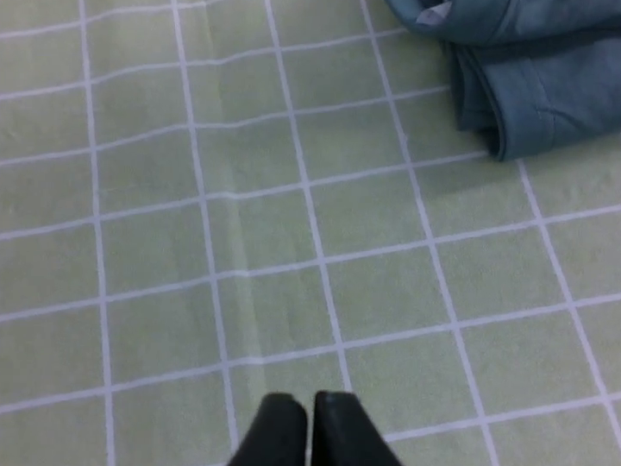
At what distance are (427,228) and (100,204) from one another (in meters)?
0.143

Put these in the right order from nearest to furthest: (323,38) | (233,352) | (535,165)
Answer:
(233,352), (535,165), (323,38)

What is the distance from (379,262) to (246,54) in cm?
12.9

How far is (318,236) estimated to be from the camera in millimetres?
332

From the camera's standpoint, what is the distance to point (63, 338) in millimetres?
314

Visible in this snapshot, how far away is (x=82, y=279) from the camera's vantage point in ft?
1.069

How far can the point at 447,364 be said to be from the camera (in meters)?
0.303

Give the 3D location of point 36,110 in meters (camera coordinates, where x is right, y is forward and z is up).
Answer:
(-0.130, 0.369, 0.058)

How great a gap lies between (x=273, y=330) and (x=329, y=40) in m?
0.153

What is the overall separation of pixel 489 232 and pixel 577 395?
0.246 ft

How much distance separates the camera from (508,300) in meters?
0.316

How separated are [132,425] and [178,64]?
0.579 ft

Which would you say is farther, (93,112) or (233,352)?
(93,112)

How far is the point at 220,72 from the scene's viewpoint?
0.376 m

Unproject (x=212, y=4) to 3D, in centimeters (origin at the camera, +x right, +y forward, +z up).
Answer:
(-5.0, 39.8, 11.6)

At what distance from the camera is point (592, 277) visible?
320 mm

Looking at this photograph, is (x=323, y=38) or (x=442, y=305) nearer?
(x=442, y=305)

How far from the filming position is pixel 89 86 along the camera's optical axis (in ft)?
1.230

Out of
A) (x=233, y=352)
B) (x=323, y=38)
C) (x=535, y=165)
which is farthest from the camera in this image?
(x=323, y=38)

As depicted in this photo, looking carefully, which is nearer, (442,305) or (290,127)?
(442,305)

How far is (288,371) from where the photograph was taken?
30.4 centimetres

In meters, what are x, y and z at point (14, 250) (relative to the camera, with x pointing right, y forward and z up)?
(-0.128, 0.333, -0.008)

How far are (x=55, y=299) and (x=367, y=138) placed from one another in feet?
0.503
